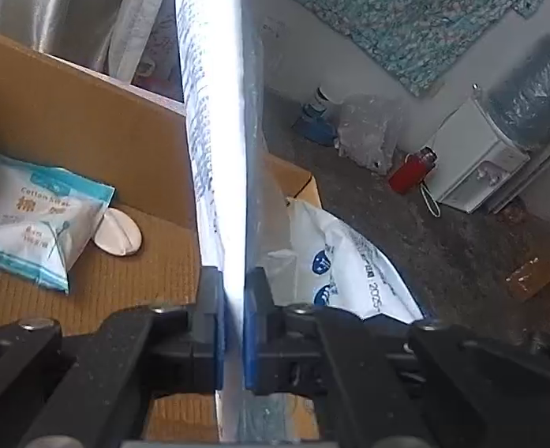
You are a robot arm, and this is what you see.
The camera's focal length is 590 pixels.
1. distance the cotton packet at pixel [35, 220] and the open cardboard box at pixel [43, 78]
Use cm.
12 centimetres
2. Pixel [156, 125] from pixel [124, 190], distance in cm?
7 centimetres
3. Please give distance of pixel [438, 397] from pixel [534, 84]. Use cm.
212 centimetres
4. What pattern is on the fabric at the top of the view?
It has a busy floral-looking print on a teal-green background.
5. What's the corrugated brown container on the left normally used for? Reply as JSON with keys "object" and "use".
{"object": "cardboard box", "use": "packing, storing or shipping items"}
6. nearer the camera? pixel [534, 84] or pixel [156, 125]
pixel [156, 125]
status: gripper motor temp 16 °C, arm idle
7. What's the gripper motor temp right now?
16 °C
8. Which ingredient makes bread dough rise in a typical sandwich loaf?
Yeast
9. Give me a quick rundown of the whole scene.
A black two-finger gripper is over an open cardboard box, with a shiny plastic package between its fingers. In the box there's a white and teal packet and a small pale rounded object. Behind it is a dark floor with a red item, a clear plastic bag and a white cabinet-like unit near the wall.
